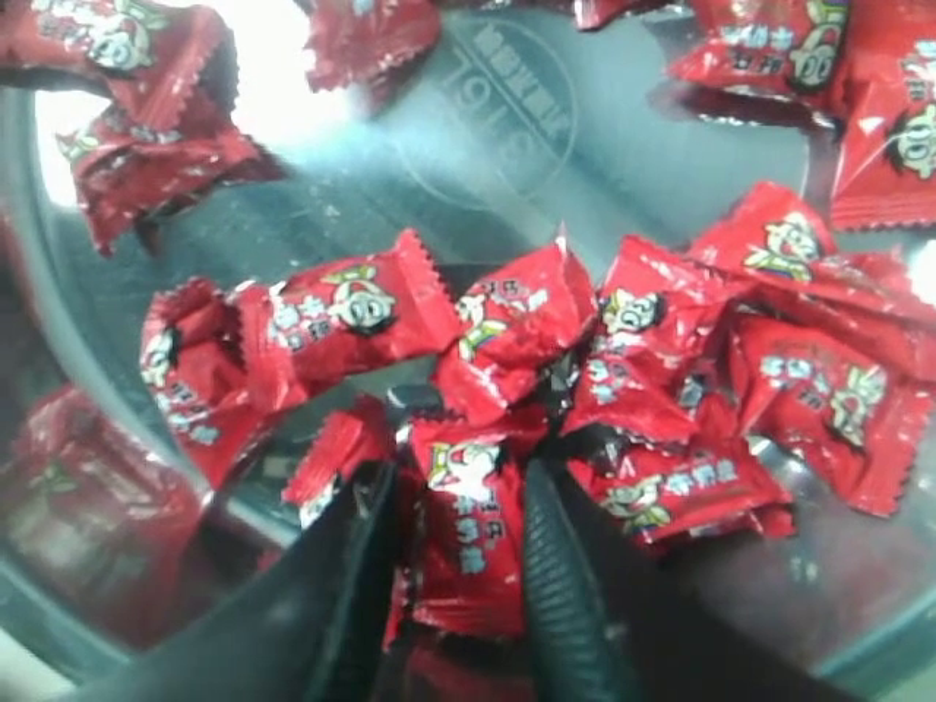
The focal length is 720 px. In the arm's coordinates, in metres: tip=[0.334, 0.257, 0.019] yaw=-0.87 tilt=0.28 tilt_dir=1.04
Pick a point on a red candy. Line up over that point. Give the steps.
Red candy: pixel (810, 394)
Spot straight below the gripper: (467, 493)
Gap right in the image ≈ 0.060 m
Gap up in the image ≈ 0.019 m
Image right, in the arm's axes = (cos(yaw), sin(yaw)) = (cos(-0.87), sin(-0.87)) = (0.645, -0.764)
Image up, in the arm's axes = (-sin(yaw), cos(yaw)) = (0.764, 0.645)
Move = gap right × image right + gap up × image up = 0.060 × (0.645, -0.764) + 0.019 × (0.764, 0.645) = (0.053, -0.034) m
Target = tip + move = (0.334, 0.257) + (0.053, -0.034) = (0.387, 0.223) m
Length of the move = √(0.053² + (-0.034)²) = 0.063 m
Lined up before the move (within 0.02 m)? 0.063 ≥ 0.02, so no
